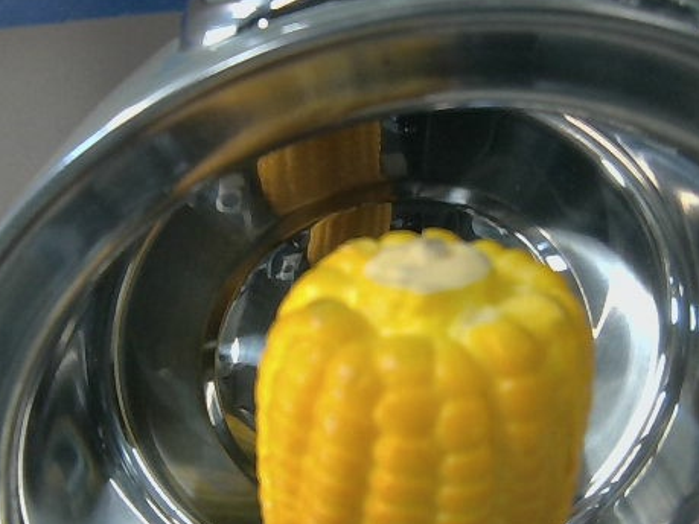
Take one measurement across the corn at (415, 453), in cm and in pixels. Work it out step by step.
Real span ≈ 4.9 cm
Edges: (258, 453), (579, 453)
Apparent span = 579 - 258 = 321 px
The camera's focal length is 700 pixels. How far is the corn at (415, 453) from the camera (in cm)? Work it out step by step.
Depth = focal length × real span / apparent span = 700 × 4.9 / 321 = 10.7 cm
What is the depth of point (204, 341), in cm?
22.9
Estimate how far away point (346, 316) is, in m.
0.10
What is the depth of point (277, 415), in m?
0.10
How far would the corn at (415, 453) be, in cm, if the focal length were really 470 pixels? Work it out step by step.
Depth = focal length × real span / apparent span = 470 × 4.9 / 321 = 7.2 cm
